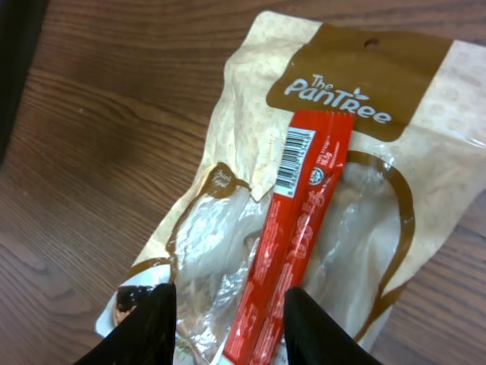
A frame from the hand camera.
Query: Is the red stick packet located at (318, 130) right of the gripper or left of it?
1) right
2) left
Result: 1)
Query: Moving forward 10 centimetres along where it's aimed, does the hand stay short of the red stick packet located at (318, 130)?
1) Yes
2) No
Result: 2)
